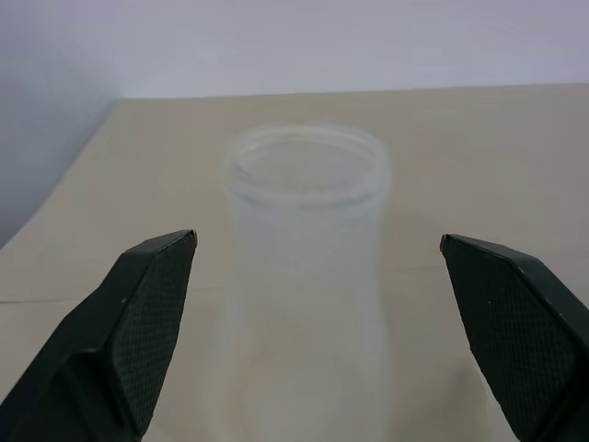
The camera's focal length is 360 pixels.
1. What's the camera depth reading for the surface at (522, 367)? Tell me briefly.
I'd estimate 6.6 cm.
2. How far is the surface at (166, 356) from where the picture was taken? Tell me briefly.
7.6 cm.
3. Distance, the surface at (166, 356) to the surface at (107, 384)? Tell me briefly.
Estimated: 1.9 cm.
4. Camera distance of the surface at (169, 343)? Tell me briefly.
7.7 cm from the camera.
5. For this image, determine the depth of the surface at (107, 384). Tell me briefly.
Somewhere near 5.7 cm.
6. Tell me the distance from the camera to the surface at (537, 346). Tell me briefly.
I'd estimate 6.3 cm.
